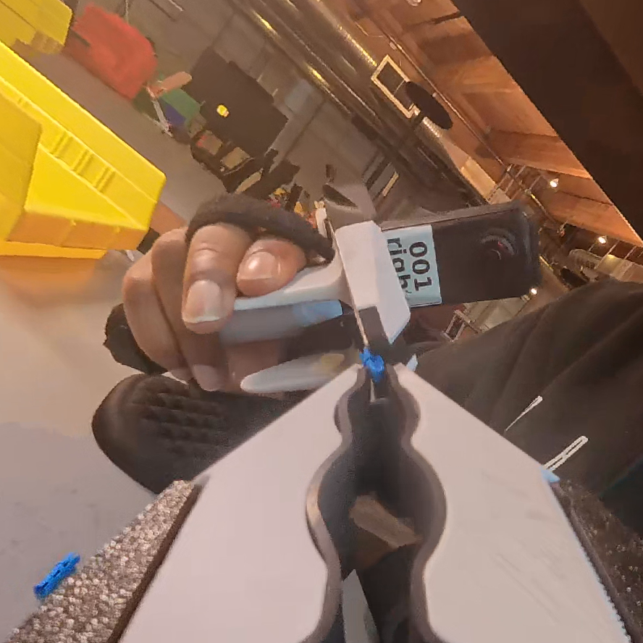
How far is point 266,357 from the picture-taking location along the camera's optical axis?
25.3cm

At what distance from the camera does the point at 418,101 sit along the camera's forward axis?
4.190m

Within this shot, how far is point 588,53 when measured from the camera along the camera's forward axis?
158.34 inches

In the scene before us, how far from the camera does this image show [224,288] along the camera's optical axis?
19.9 cm

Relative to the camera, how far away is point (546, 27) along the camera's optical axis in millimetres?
4024

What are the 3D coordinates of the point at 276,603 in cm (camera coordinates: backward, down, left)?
(-7.1, 3.7, 0.6)

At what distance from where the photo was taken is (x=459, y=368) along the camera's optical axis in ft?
1.399

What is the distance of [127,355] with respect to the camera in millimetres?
272

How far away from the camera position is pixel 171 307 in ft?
0.791

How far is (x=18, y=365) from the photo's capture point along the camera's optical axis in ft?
1.141
